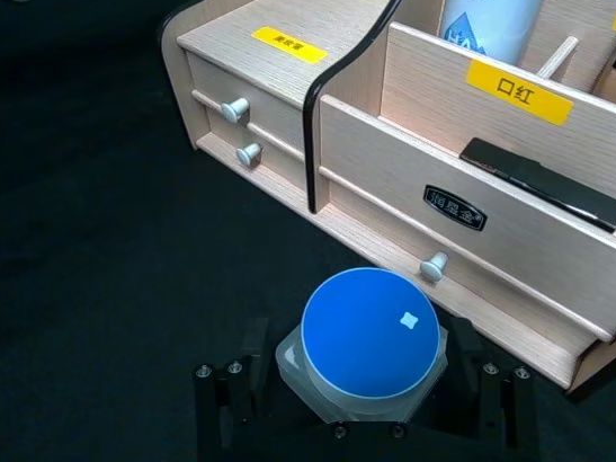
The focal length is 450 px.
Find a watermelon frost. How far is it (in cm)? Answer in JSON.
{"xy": [372, 330], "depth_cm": 16.9}
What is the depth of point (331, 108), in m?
0.21
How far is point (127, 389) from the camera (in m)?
0.21
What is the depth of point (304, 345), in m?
0.17
